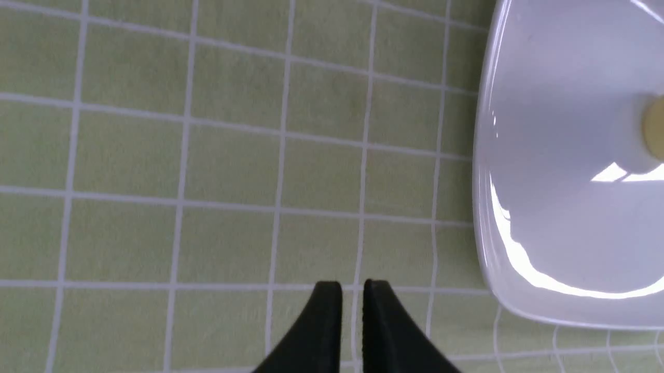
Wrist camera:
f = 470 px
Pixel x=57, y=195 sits 0.213 m from the camera.
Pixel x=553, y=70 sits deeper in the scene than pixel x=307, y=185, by 0.055 m.
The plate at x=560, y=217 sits 0.307 m from the camera.
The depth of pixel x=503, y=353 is 0.292 m.
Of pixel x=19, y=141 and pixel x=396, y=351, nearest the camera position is pixel x=396, y=351.
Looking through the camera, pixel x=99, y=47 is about 0.220 m away.
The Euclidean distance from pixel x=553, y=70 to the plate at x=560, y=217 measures 0.096 m.
